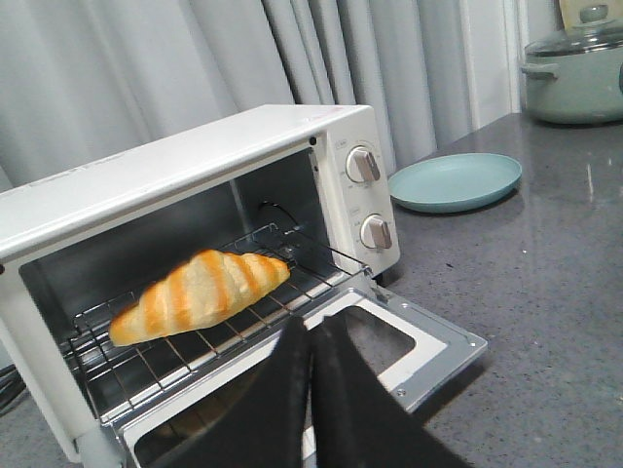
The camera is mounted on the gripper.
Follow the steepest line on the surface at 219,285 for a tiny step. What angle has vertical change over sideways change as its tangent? 39 deg.
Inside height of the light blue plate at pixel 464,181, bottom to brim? 2.1 centimeters.
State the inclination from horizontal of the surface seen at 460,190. 0 deg.
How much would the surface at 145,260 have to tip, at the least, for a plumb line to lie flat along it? 2 deg.
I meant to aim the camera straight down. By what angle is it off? 66 deg.
